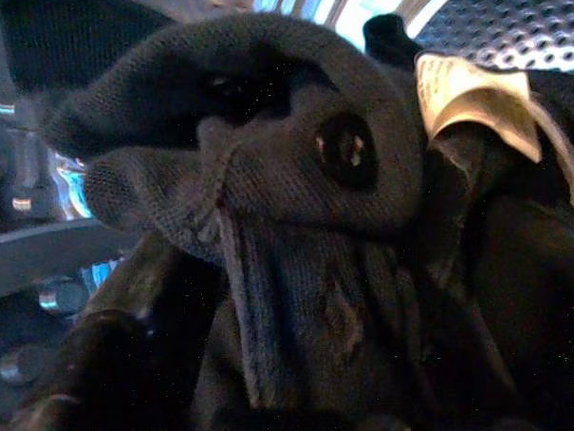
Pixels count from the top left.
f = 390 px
Distance, the spot at pixel [252, 102] to the dark knit garment seen at [271, 178]? Use a full sentence.
Answer:
The dark knit garment seen at [271, 178] lies at a distance from the spot at pixel [252, 102] of about 2 cm.
Distance, the spot at pixel [519, 24] to the spot at pixel [380, 136]? Use a full sentence.
Answer:
The spot at pixel [380, 136] lies at a distance from the spot at pixel [519, 24] of about 39 cm.
Distance, the spot at pixel [537, 319] to the spot at pixel [421, 364]? Use a full sentence.
Answer:
The spot at pixel [421, 364] lies at a distance from the spot at pixel [537, 319] of about 2 cm.
Distance, the spot at pixel [385, 225] to the spot at pixel [161, 263]? Use a full sentence.
Answer:
The spot at pixel [161, 263] lies at a distance from the spot at pixel [385, 225] of about 4 cm.
By how much does the camera's distance to the spot at pixel [519, 24] exceed its distance to the spot at pixel [252, 102]? Use a full sentence.
Answer:
Relative to the camera, the spot at pixel [519, 24] is deeper than the spot at pixel [252, 102] by 28 cm.
